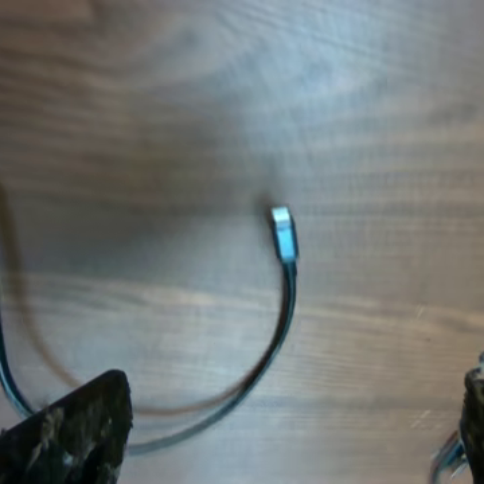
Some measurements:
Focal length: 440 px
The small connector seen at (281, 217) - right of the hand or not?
nope
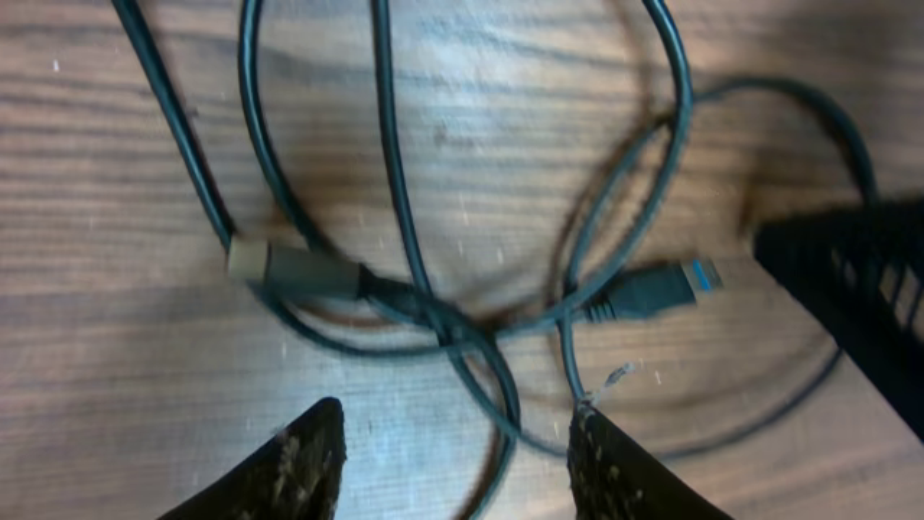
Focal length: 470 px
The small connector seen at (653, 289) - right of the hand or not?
yep
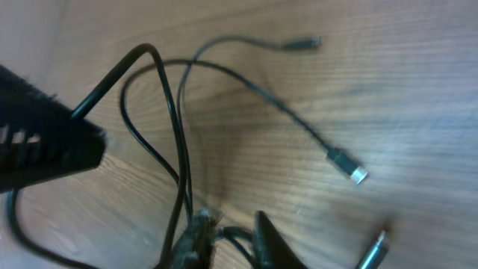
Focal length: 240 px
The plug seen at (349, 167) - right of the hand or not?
yep
